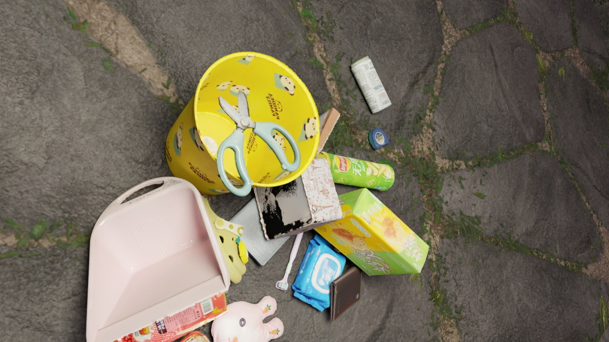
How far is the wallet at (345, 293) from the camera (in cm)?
99.8
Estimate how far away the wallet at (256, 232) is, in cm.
93.3
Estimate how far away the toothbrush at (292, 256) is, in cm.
98.2
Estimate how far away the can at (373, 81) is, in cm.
118.0
